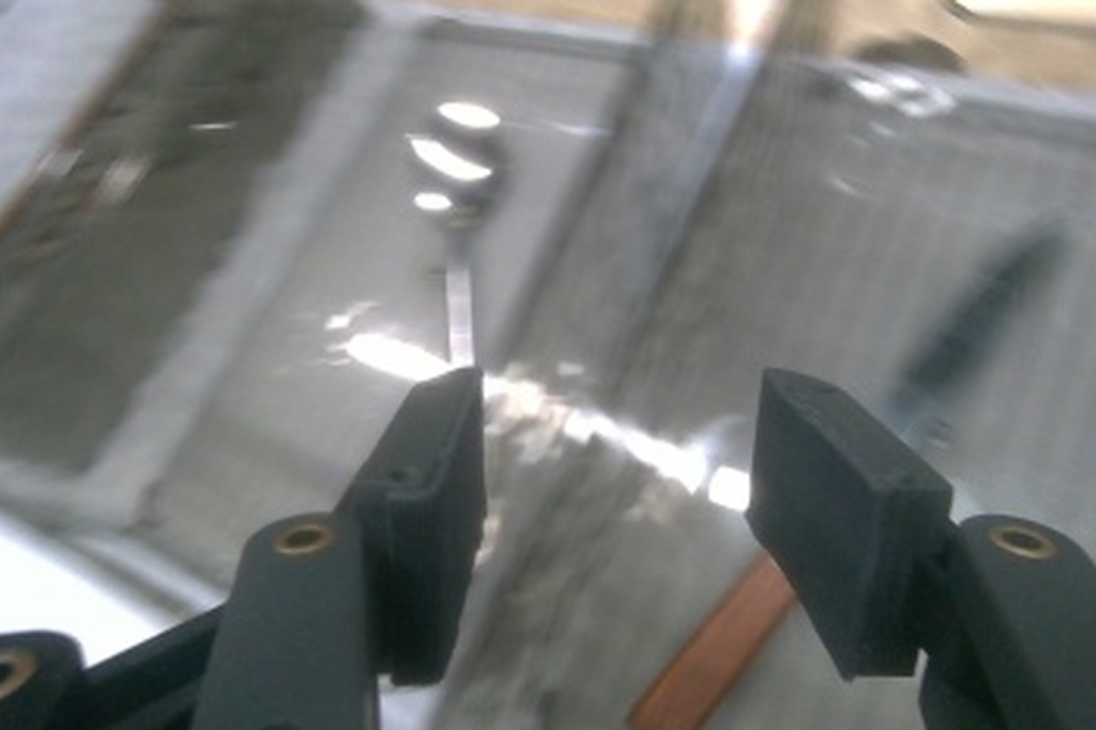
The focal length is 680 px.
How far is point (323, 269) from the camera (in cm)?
28.2
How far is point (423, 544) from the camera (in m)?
0.07
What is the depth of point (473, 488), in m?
0.09
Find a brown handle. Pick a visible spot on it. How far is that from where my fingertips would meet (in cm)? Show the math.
Where the fingertips would meet: at (611, 414), depth ≈ 11.2 cm
Brown handle: at (713, 656), depth ≈ 19.3 cm
Ahead = object depth - fingertip depth = 19.3 - 11.2 = 8.1 cm
Right of the fingertips ≈ 3.6 cm
Down from the fingertips ≈ 7.4 cm
Straight-line distance = √(ahead² + right² + down²) = √(8.1² + 3.6² + 7.4²) = 11.5 cm
